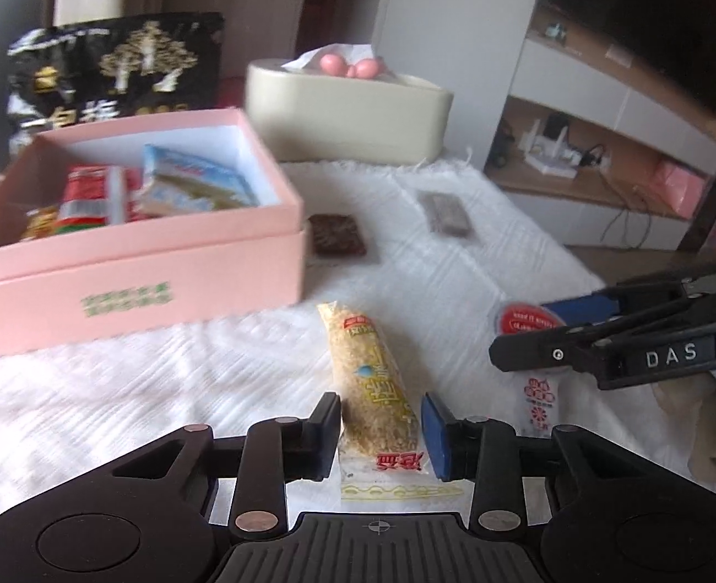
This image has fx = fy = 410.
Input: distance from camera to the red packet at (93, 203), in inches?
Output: Close to 8.2 in.
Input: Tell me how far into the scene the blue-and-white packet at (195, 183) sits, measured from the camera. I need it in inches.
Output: It's 10.2 in away.
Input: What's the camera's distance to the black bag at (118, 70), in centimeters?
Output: 31.3 cm from the camera.
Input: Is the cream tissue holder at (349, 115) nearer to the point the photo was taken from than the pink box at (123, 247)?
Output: No
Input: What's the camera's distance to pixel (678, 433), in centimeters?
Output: The depth is 19.7 cm.
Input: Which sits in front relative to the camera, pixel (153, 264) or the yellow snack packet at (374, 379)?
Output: That's the yellow snack packet at (374, 379).
